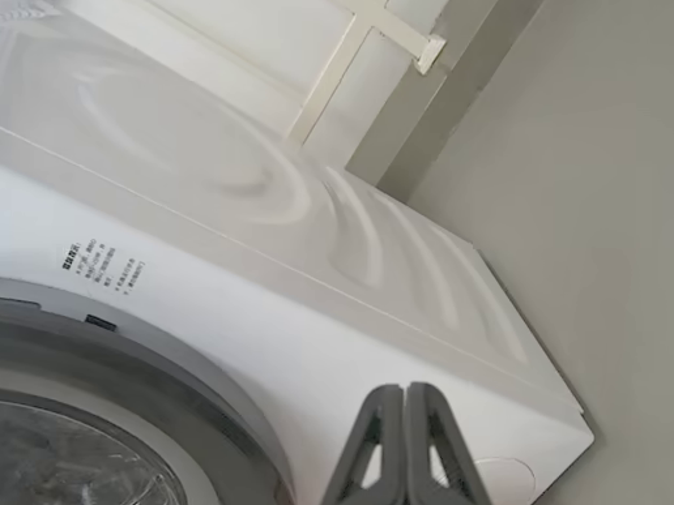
### Between point (516, 427) and point (195, 56), which is nearer the lens?
Point (516, 427)

### Tell me how far into the scene point (487, 146) sits, measured from the camera. (Unit: centimeters) Round it. Spell it out.
One hundred twenty-three centimetres

### How much distance lies between point (474, 416) and point (516, 427), point to point? (Unit: centimeters) Round it. Spell it out.
Five centimetres

### Is point (267, 492) farther from the camera than point (227, 51), or is it the other way around?
Point (227, 51)

### Hey, which is nearer the camera, point (419, 178) or point (474, 416)?
Point (474, 416)

